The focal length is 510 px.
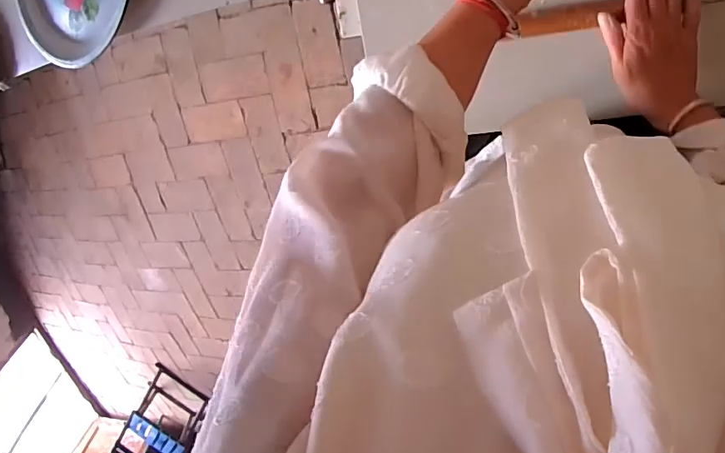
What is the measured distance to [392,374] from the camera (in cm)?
20.2

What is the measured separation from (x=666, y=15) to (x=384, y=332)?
394 mm

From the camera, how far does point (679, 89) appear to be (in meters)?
0.393

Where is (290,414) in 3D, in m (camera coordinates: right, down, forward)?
(-0.037, 0.083, 0.219)

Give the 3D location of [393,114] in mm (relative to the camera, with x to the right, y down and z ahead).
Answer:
(21, -77, 351)

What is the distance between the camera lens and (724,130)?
35.2 cm

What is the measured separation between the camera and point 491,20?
0.357 meters

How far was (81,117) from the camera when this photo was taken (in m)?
1.826

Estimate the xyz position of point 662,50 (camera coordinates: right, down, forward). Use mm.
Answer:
(269, -158, 387)

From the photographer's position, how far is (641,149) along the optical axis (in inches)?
9.45

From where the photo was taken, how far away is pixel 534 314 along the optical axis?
190 millimetres

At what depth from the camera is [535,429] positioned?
16.3 centimetres

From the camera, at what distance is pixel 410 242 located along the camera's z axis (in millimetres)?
254
